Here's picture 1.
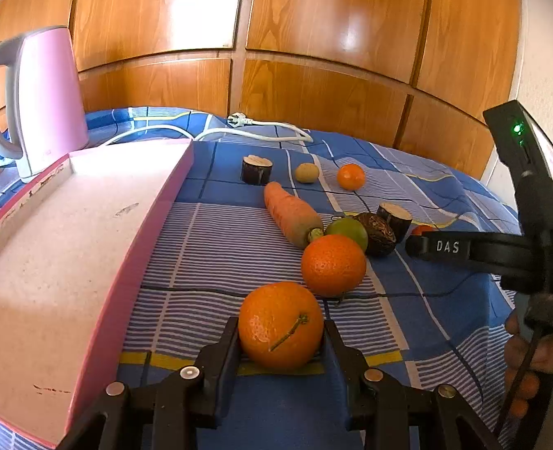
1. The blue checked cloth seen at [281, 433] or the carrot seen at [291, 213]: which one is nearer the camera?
the blue checked cloth
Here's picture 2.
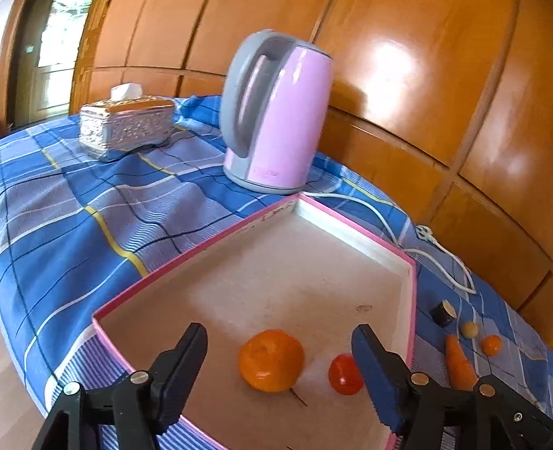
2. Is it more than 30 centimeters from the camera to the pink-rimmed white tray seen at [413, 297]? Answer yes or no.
no
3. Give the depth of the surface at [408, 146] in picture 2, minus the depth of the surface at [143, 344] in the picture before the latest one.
36 centimeters
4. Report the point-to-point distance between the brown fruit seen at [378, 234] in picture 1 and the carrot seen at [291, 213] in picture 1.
7 centimeters
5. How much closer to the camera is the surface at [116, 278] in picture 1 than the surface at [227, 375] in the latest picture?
4 centimeters
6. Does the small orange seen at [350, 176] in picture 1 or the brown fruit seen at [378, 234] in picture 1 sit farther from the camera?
the small orange
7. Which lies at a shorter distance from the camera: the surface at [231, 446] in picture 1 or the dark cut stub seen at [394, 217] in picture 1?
the surface at [231, 446] in picture 1
